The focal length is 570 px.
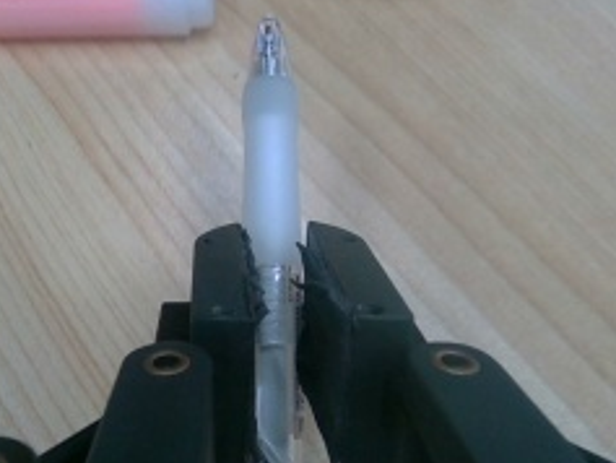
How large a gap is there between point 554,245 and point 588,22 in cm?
7.8

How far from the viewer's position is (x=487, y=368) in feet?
0.23

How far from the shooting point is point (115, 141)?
15.1cm

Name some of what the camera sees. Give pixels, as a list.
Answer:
- clear pen (269, 188)

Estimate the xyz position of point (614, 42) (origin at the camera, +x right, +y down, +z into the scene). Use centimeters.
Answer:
(8.8, -5.5, 17.8)

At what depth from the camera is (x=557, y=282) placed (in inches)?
5.58

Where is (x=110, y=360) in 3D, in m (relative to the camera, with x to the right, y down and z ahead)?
(-0.045, 0.029, 0.124)

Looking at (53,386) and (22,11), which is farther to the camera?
(22,11)

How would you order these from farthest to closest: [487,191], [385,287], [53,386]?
[487,191], [53,386], [385,287]

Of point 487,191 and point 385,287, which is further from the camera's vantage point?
point 487,191

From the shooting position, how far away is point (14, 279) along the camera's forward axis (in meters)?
0.13

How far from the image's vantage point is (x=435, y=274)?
140 millimetres

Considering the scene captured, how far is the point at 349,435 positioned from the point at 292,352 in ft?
0.06

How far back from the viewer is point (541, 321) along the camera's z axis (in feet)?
0.45

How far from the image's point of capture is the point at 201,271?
83mm

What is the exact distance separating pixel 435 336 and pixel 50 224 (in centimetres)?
9.8

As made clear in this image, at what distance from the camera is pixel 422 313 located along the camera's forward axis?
0.445 feet
